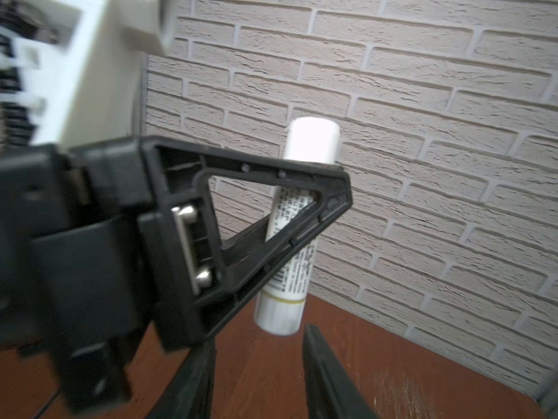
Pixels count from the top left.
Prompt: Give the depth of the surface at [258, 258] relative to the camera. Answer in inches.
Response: About 3.5in.

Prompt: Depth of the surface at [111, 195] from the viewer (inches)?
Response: About 2.5in.

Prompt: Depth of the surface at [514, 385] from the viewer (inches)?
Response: About 24.1in.

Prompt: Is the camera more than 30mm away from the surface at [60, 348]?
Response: Yes.

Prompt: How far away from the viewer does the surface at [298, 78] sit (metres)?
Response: About 0.561m.

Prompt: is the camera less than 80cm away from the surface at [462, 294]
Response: Yes.

